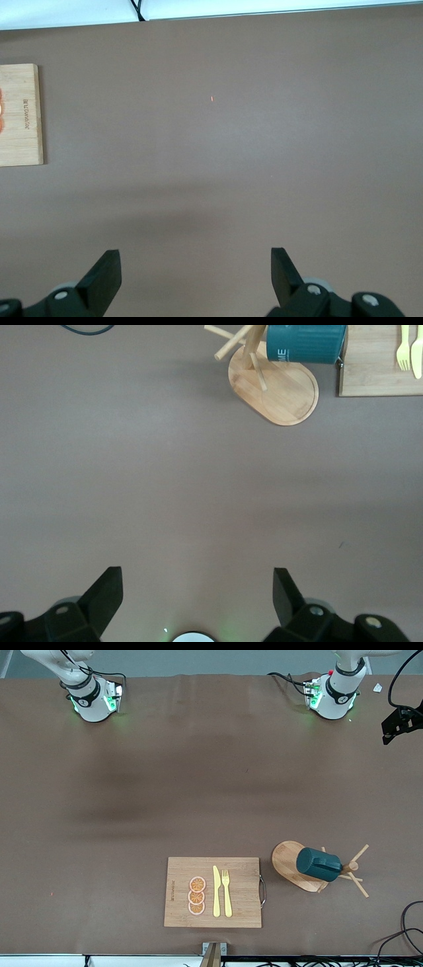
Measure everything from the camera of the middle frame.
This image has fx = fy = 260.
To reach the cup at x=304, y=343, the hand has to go right.
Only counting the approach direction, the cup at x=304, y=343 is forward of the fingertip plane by 0.208 m.
